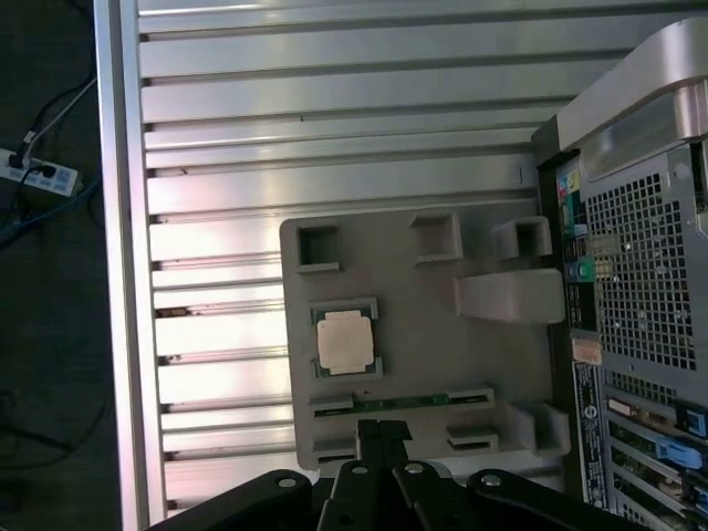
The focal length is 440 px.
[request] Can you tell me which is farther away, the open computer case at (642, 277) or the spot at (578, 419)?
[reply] spot at (578, 419)
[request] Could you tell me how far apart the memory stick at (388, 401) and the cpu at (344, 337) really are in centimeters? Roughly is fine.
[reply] 6
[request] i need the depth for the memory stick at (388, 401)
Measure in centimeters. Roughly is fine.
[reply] 36
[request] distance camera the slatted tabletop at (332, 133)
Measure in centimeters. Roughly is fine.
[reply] 37
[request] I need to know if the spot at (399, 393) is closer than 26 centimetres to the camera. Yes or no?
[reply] No.
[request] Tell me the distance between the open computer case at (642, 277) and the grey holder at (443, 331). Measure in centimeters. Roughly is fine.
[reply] 15
